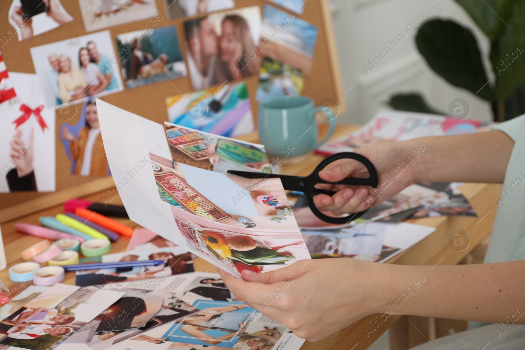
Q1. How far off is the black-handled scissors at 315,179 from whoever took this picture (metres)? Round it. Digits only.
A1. 0.88

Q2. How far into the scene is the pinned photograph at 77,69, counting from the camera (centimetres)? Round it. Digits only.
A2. 100

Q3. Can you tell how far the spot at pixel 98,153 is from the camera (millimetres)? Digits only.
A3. 1030

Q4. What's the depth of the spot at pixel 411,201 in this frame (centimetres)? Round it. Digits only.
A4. 96

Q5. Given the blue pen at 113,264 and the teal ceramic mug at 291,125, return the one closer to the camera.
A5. blue pen

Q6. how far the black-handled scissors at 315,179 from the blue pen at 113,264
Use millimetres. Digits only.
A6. 278

